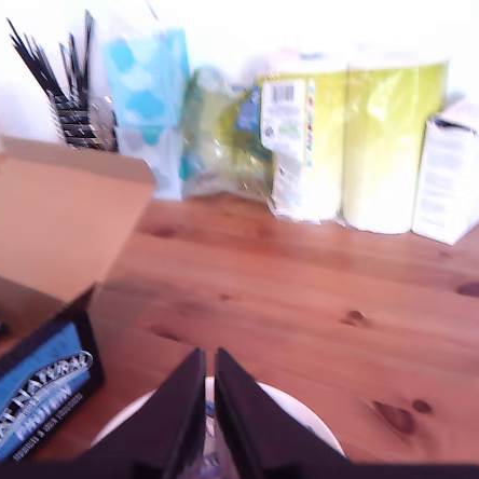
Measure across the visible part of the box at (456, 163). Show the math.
Actual size ≈ 17.6 cm
Opposite edges: (444, 242), (467, 99)
Size in pixels = √((467 - 444)² + (242 - 99)²) = 145 px
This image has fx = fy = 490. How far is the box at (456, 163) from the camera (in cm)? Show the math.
Distance = focal length · actual size / size in pixels = 490 · 17.6 / 145 = 59.5 cm
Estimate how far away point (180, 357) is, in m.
0.499
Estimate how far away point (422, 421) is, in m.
0.405
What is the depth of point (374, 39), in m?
0.659
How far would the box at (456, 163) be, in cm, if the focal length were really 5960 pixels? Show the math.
Distance = focal length · actual size / size in pixels = 5960 · 17.6 / 145 = 723.4 cm
